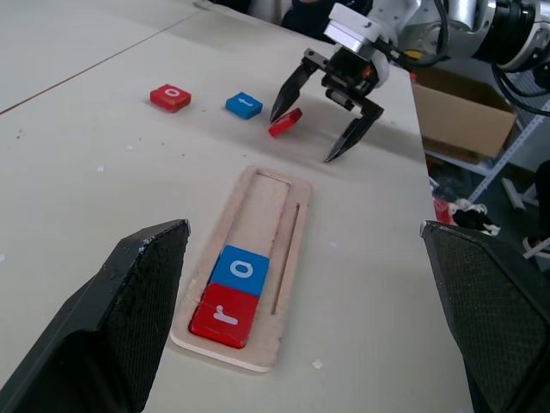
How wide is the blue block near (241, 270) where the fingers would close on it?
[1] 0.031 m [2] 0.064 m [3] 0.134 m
1
